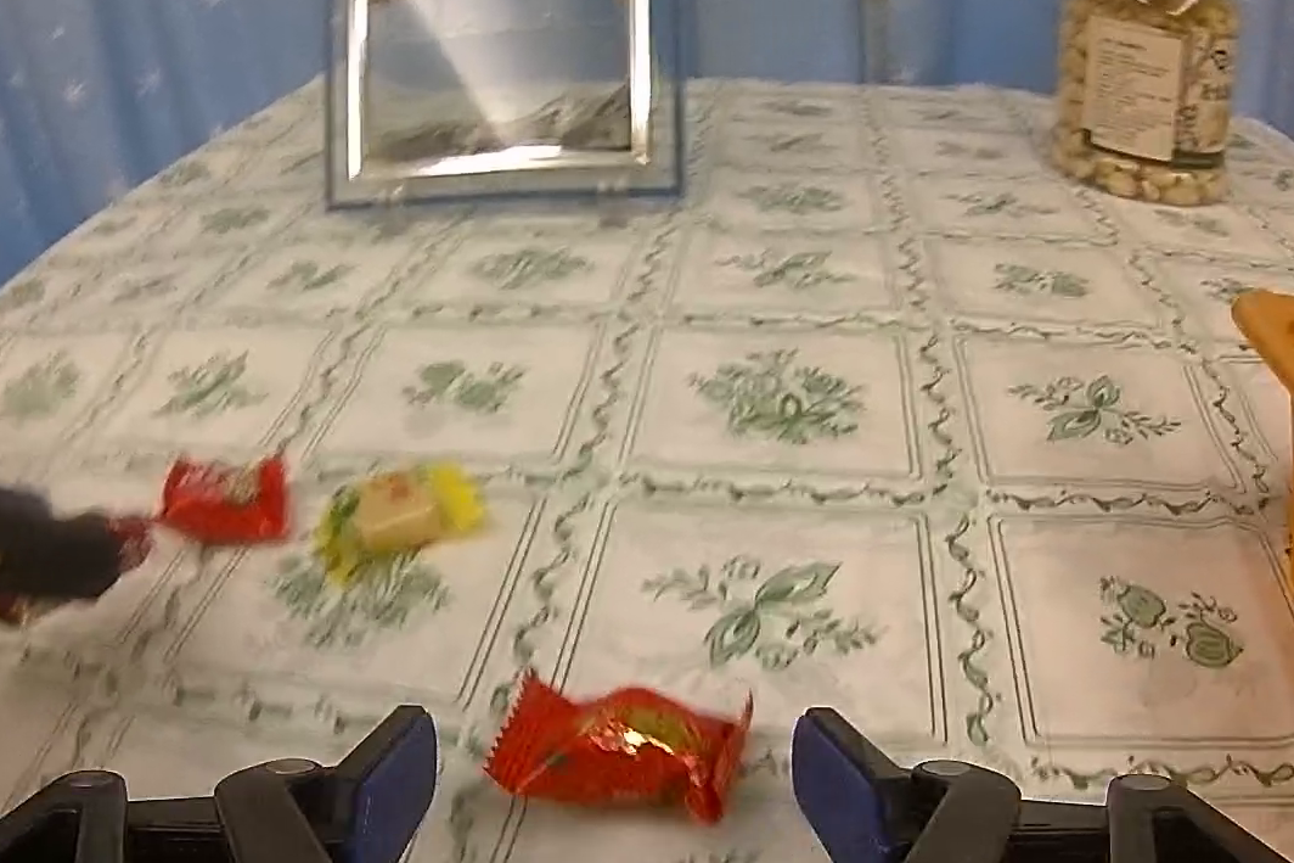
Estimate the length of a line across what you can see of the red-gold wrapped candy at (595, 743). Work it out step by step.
True size ≈ 4.5 cm
Edge pixels: (500, 732), (740, 762)
Apparent size = √((740 - 500)² + (762 - 732)²) = 242 px
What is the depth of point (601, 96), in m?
0.38
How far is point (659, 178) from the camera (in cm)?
38.1
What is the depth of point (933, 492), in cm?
23.2
